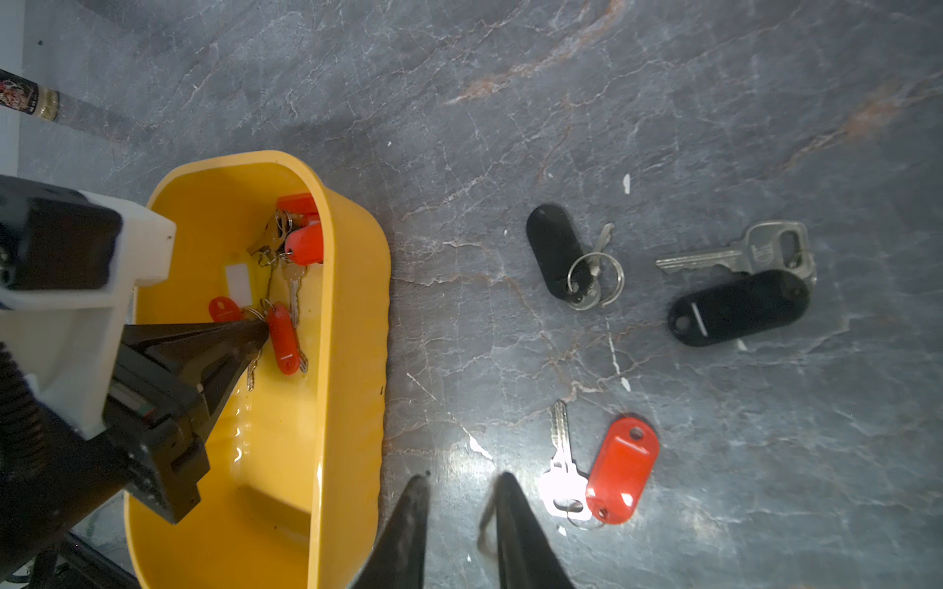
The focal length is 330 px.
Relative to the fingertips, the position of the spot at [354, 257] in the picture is higher.
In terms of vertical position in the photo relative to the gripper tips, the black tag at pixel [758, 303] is further up.
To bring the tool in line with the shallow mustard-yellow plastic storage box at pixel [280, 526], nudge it left.
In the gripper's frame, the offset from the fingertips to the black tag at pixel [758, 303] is 12.2cm to the right, 2.3cm up and 5.9cm forward.
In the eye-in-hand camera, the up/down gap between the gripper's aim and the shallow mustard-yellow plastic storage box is 16.2cm down.
